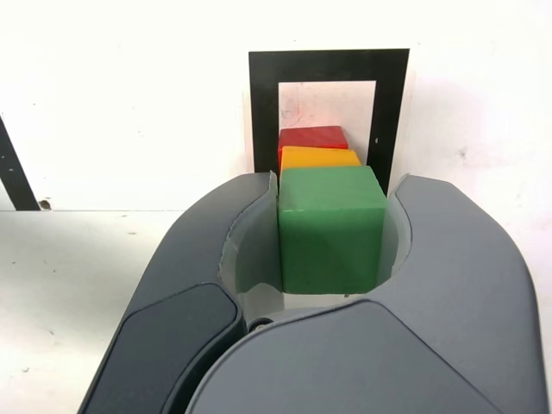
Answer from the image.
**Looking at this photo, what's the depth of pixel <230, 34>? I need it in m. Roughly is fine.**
About 0.20 m.

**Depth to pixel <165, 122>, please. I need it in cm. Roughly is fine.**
About 23 cm.

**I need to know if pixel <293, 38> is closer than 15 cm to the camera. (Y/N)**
N.

